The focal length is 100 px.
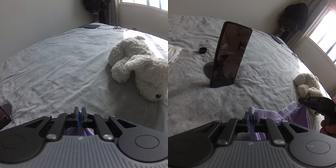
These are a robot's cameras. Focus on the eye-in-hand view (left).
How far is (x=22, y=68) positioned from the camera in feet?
1.47

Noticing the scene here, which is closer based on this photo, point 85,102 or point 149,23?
point 85,102

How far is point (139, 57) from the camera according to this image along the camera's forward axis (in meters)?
0.22

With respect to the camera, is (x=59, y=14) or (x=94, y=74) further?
(x=59, y=14)

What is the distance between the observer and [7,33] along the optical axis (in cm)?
90.5

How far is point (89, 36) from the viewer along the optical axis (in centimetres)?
73.3

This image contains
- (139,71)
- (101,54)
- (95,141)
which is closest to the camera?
(95,141)

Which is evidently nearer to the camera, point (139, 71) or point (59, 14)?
point (139, 71)

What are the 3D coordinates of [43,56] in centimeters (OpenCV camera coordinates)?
(-23.3, -16.0, 51.0)

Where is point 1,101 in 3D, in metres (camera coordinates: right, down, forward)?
(-0.329, 0.068, 0.273)

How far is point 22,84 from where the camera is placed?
33.3 centimetres

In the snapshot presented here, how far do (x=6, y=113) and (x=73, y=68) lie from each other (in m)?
0.29

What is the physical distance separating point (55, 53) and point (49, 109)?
38.0cm

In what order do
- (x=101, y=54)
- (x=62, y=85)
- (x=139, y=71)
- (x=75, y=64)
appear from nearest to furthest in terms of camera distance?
(x=139, y=71) → (x=62, y=85) → (x=75, y=64) → (x=101, y=54)

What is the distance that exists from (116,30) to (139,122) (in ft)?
3.28

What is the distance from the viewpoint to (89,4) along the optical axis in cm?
156.2

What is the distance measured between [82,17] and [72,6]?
0.38m

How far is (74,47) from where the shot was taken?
0.56 metres

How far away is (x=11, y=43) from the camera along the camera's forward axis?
1011 mm

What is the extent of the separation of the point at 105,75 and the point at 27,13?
5.014 ft

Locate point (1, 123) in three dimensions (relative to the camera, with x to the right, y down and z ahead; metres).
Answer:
(-0.248, 0.118, 0.191)

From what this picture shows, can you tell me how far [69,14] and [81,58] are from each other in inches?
65.90

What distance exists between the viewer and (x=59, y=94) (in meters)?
0.28
